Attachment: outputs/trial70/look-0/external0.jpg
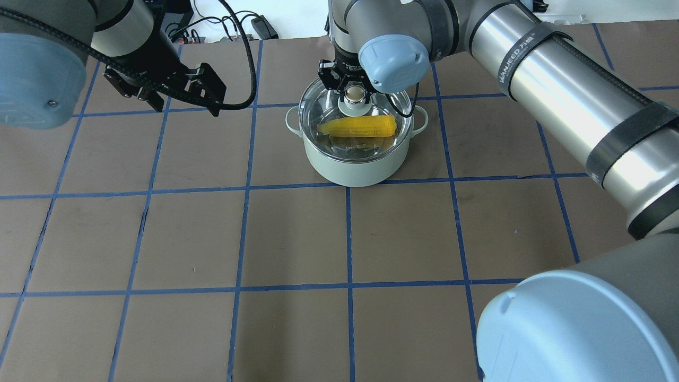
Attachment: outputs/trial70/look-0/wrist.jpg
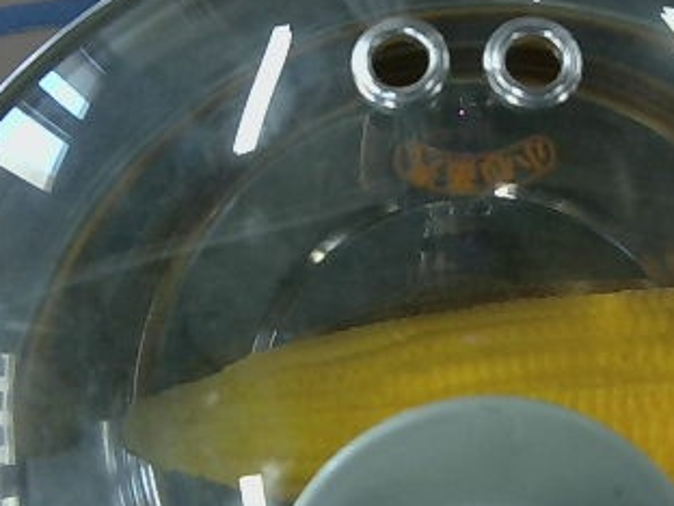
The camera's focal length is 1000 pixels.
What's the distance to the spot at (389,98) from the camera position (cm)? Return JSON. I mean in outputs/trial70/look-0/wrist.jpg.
{"value_cm": 22.3}
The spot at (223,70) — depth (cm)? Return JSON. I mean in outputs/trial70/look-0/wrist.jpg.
{"value_cm": 21.2}
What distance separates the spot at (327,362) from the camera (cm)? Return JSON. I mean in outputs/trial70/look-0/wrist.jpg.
{"value_cm": 24.5}
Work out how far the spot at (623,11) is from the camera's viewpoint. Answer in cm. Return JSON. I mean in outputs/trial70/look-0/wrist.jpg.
{"value_cm": 20.0}
